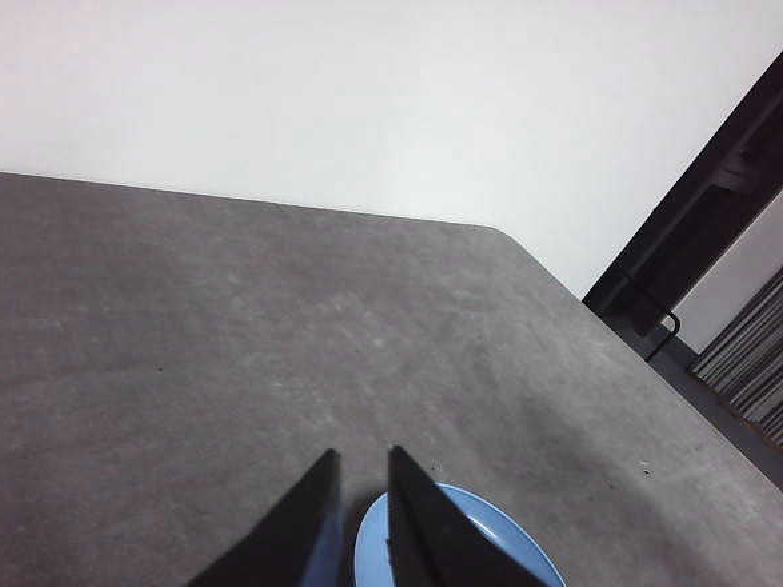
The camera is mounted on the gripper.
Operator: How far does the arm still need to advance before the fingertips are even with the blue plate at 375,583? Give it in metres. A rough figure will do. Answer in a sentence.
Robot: Along where the gripper points, the separation between its tips and the blue plate at 375,583 is 0.24 metres.
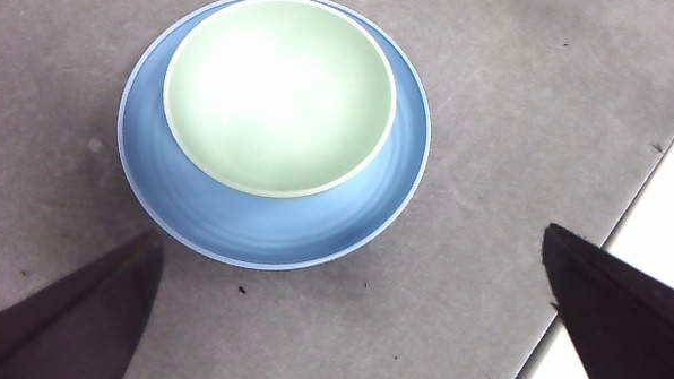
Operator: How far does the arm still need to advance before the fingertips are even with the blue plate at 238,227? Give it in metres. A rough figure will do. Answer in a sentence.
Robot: Along where the gripper points, the separation between its tips and the blue plate at 238,227 is 0.15 metres.
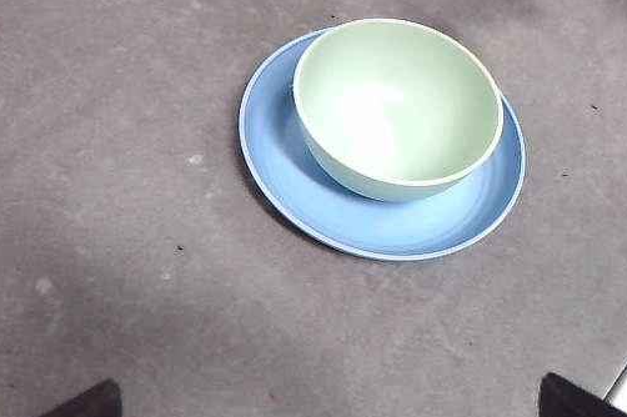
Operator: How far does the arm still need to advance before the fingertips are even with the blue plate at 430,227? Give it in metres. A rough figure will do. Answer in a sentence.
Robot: Along where the gripper points, the separation between its tips and the blue plate at 430,227 is 0.26 metres.
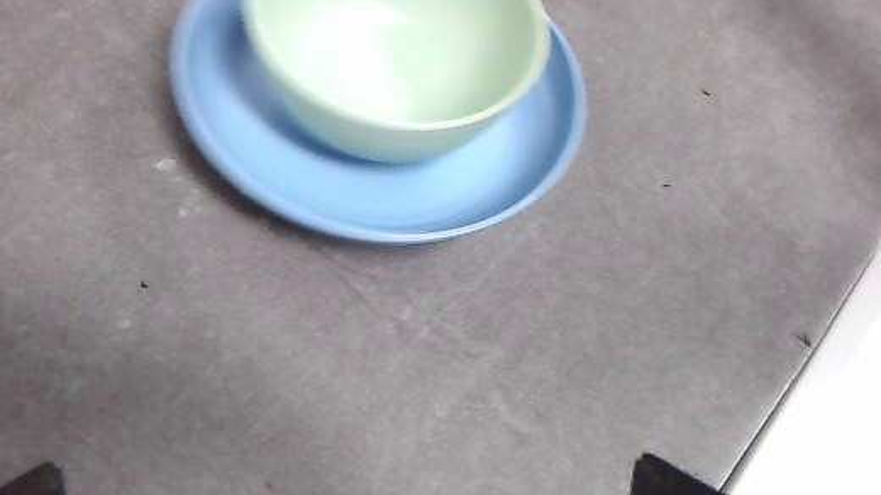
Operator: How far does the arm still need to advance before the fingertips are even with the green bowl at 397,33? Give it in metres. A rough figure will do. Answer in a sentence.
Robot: Along where the gripper points, the separation between its tips and the green bowl at 397,33 is 0.34 metres.
